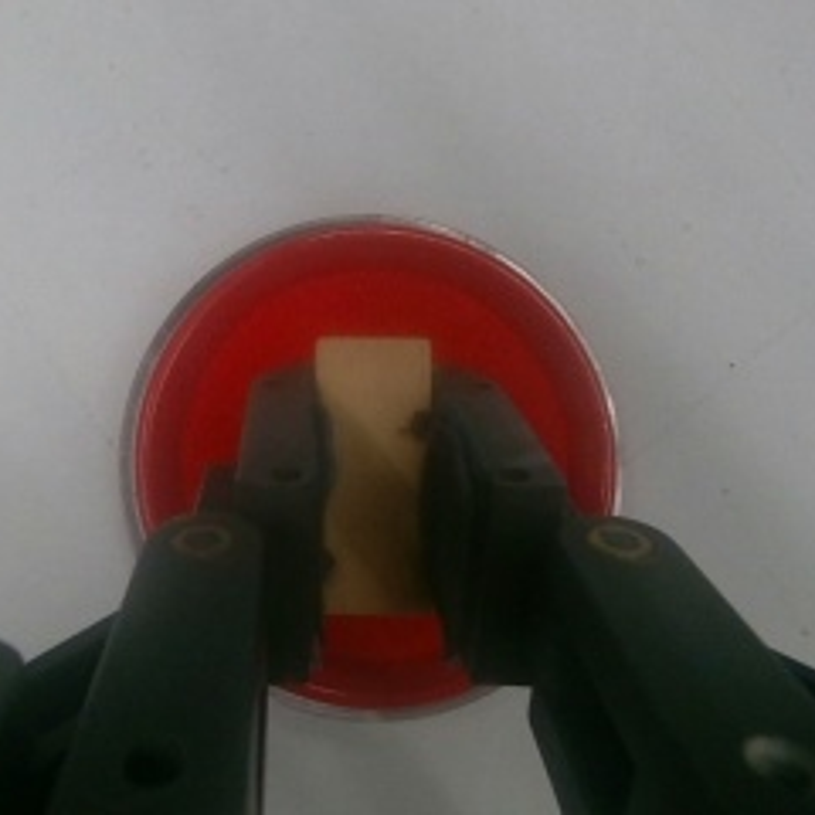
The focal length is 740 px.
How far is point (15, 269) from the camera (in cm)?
13.1
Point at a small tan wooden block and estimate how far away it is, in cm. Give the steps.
Position in the image: (371, 371)
Endpoints: (373, 341), (373, 612)
Size in the image = 612 - 341 = 271 px
True size ≈ 3.6 cm
Depth = focal length · true size / size in the image = 740 · 3.6 / 271 = 9.8 cm
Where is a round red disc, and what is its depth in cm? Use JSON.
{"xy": [341, 280], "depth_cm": 12.1}
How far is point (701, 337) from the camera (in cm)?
13.5
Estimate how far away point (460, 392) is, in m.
0.093
